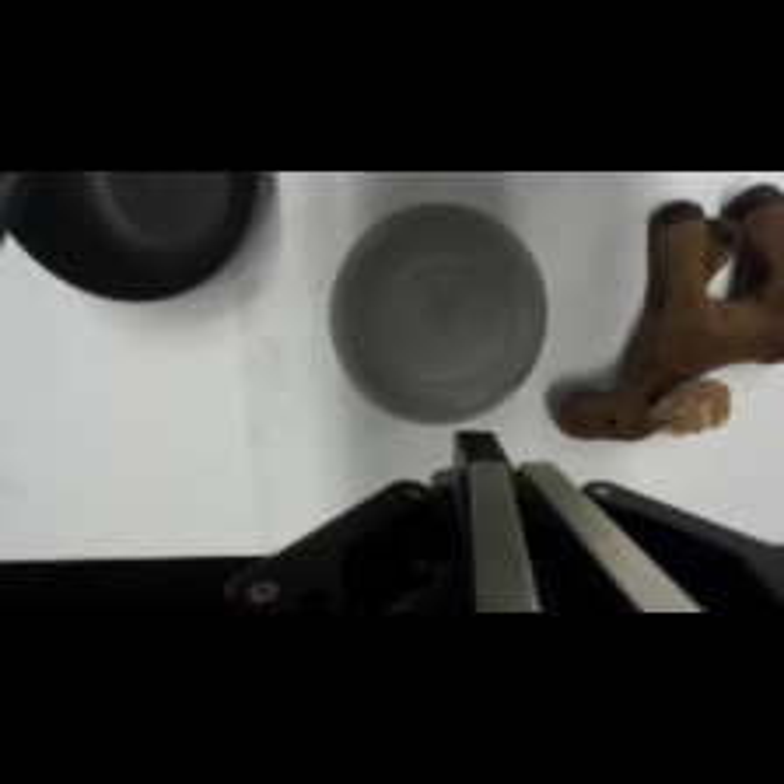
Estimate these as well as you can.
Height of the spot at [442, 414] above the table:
49 mm
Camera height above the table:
355 mm
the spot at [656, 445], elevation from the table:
0 mm
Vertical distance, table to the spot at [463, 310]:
62 mm
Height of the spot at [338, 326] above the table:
28 mm
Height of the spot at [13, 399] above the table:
0 mm
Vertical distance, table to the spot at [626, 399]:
45 mm
